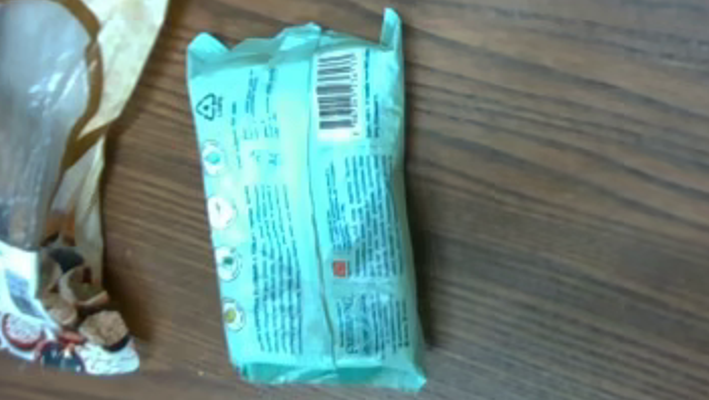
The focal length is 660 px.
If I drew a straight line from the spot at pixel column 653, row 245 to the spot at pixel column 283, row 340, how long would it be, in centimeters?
12.9 cm
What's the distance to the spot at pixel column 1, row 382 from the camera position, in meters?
0.314 m
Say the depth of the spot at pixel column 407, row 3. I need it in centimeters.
22.5 cm
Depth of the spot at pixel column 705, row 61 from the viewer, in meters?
0.201 m
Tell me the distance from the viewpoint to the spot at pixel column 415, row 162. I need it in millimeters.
233 mm
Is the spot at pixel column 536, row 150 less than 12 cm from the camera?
Nope
